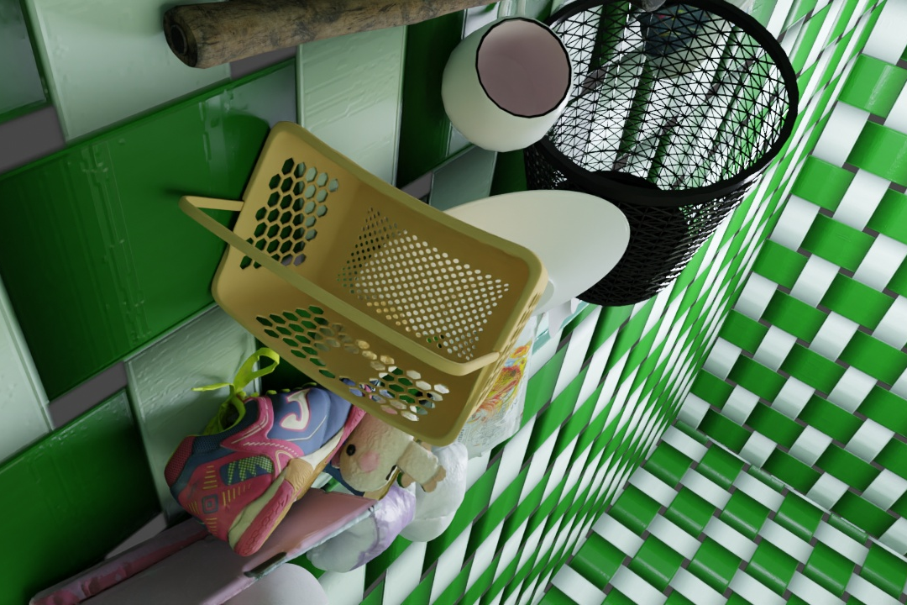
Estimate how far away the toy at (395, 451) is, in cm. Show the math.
Edge pixels: (348, 435), (434, 489)
Actual size across the view ≈ 8.8 cm
Size in pixels = √((434 − 348)² + (489 − 435)²) = 102 px
Focal length ≈ 770 px
Depth = focal length × actual size ÷ size in pixels = 770 × 8.8 ÷ 102 = 66.4 cm
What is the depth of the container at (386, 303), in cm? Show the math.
Edge pixels: (180, 198), (498, 375)
Actual size across the view ≈ 21.3 cm
Size in pixels = √((498 − 180)² + (375 − 198)²) = 364 px
Depth = focal length × actual size ÷ size in pixels = 770 × 21.3 ÷ 364 = 45.1 cm
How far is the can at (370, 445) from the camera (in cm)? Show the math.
Edge pixels: (386, 423), (352, 493)
Actual size across the view ≈ 7.5 cm
Size in pixels = √((386 − 352)² + (493 − 423)²) = 78 px
Depth = focal length × actual size ÷ size in pixels = 770 × 7.5 ÷ 78 = 74.0 cm
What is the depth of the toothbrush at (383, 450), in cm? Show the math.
Edge pixels: (343, 441), (433, 488)
Actual size across the view ≈ 10.7 cm
Size in pixels = √((433 − 343)² + (488 − 441)²) = 102 px
Depth = focal length × actual size ÷ size in pixels = 770 × 10.7 ÷ 102 = 80.8 cm
